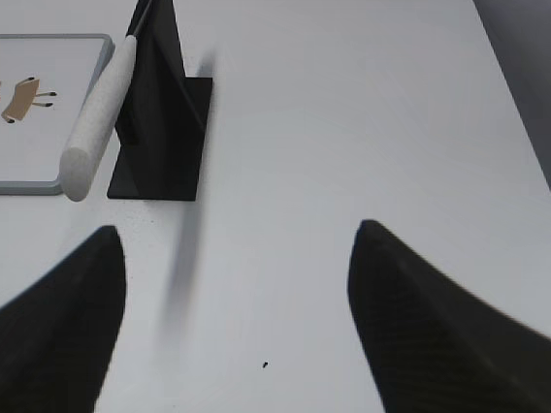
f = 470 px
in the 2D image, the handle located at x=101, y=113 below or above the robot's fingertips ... above
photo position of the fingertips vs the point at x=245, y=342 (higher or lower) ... higher
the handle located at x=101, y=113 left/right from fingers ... left by 3 inches
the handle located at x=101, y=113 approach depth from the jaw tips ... 7 inches
